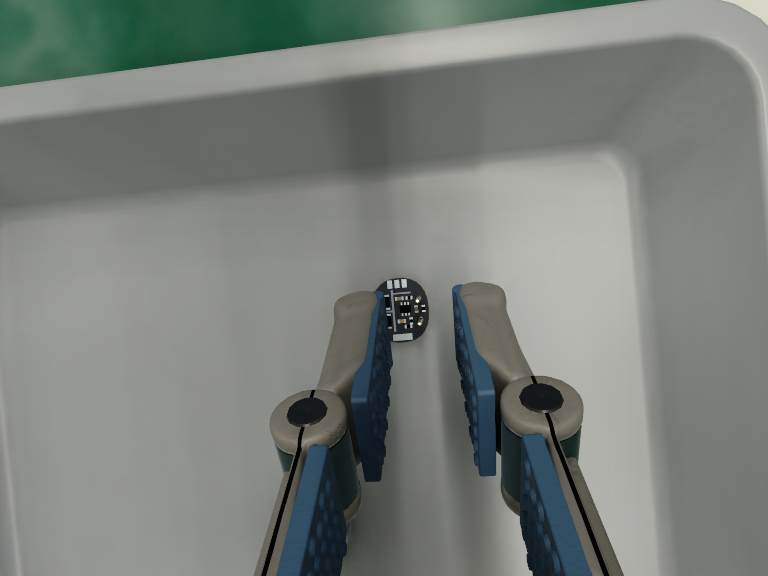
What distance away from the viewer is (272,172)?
20.5 centimetres

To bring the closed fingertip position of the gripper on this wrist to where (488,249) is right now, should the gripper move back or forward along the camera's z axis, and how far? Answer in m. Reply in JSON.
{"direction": "forward", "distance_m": 0.069}

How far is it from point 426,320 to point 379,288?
22 millimetres

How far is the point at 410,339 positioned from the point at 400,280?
2.3 centimetres

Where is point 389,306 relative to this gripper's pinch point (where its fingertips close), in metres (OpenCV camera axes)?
(-0.008, -0.010, 0.070)

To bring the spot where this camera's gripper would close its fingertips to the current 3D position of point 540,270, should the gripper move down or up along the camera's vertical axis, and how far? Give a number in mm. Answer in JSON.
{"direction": "up", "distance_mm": 24}

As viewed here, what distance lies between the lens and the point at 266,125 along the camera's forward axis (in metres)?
0.185

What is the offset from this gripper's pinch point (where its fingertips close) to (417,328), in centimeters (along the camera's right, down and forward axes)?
(0.3, -0.2, 7.0)

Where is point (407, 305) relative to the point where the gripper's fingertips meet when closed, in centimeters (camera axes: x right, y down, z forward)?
(-0.1, -1.1, 7.0)

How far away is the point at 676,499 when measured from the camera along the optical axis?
0.639 feet

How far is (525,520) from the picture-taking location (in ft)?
0.308

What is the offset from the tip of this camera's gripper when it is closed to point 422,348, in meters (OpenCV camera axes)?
(0.005, 0.006, 0.072)

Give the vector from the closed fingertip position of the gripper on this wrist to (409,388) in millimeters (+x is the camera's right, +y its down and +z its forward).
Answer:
(0, 22, 73)

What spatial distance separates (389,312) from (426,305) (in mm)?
15

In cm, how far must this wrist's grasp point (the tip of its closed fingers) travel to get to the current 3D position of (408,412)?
8.0

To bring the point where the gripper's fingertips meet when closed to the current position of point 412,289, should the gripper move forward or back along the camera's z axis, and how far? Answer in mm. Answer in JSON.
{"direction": "forward", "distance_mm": 70}

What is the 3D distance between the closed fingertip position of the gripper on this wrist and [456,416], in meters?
0.081

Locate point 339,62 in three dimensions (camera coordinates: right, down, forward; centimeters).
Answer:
(-1.4, -7.2, 16.9)

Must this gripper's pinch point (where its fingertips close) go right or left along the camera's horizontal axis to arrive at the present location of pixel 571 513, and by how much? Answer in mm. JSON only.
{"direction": "right", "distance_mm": 18}

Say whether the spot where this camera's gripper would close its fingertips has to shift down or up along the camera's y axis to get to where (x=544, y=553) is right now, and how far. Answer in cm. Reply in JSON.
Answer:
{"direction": "down", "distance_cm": 2.3}
